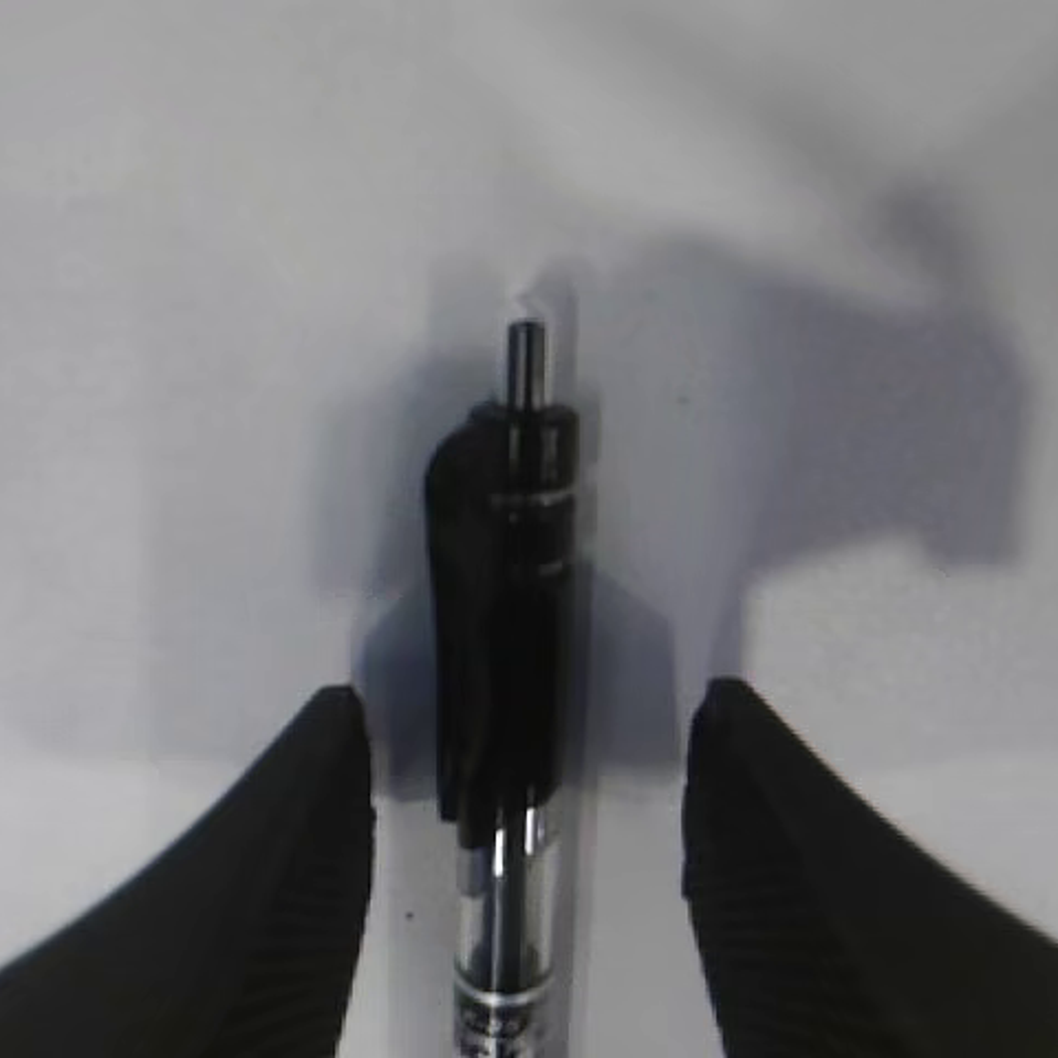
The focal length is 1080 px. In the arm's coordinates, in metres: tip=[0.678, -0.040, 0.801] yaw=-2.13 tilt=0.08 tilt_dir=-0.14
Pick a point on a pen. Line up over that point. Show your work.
Pen: at (499, 483)
Where the gripper would land: (520, 712)
Offset right in the picture ≈ -0.003 m
Offset up in the picture ≈ 0.029 m
Picture right, in the arm's axes = (cos(yaw), sin(yaw)) = (cos(-2.13), sin(-2.13)) = (-0.531, -0.848)
Picture up, in the arm's axes = (-sin(yaw), cos(yaw)) = (0.848, -0.531)
Move = offset right × picture right + offset up × picture up = -0.003 × (-0.531, -0.848) + 0.029 × (0.848, -0.531) = (0.026, -0.013) m
New position = tip + move = (0.678, -0.040) + (0.026, -0.013) = (0.704, -0.053) m
Distance to move = √(0.026² + (-0.013)²) = 0.029 m
Lined up before the move (within 0.02 m)? 0.029 ≥ 0.02, so no
